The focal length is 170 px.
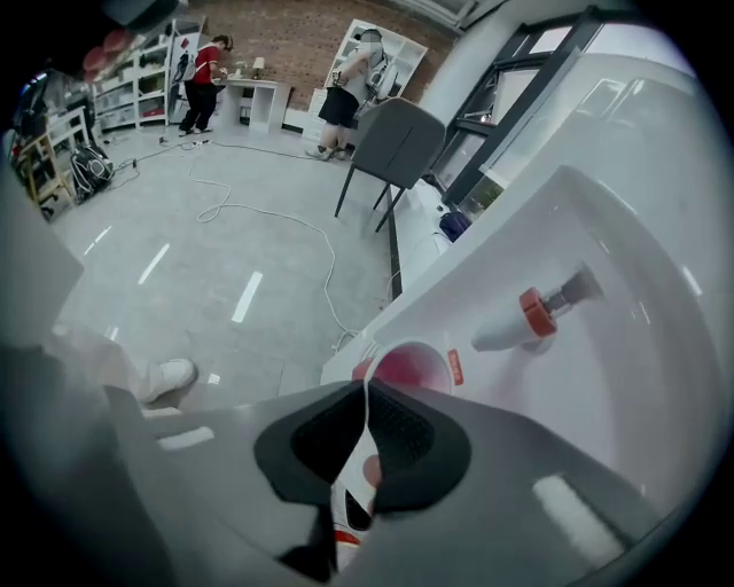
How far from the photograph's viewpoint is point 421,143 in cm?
66.0

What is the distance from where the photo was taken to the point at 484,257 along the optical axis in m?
0.117

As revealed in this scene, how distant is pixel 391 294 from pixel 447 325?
82.5cm

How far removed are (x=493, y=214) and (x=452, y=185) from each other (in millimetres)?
1359

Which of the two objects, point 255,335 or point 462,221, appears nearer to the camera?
point 255,335

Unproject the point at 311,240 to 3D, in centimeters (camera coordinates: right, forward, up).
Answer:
(-31.6, 96.4, 30.8)

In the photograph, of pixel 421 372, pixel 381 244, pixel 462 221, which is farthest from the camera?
pixel 381 244

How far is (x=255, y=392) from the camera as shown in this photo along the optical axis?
0.492 m

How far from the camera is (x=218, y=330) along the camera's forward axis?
535mm

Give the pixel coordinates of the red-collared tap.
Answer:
(537, 311)

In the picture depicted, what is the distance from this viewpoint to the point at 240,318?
0.597 m

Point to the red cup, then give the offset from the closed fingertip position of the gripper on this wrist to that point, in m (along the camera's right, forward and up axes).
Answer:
[410,370], offset (0.043, 0.027, -0.011)

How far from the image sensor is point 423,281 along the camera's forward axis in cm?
17.7

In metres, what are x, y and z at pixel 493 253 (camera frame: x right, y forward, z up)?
(0.096, 0.111, 0.029)

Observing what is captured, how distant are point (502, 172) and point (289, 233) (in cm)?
135.4

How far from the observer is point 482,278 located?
0.410 ft

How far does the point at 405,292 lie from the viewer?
0.207 meters

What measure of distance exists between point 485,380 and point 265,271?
2.834 feet

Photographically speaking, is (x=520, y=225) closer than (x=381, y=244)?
Yes
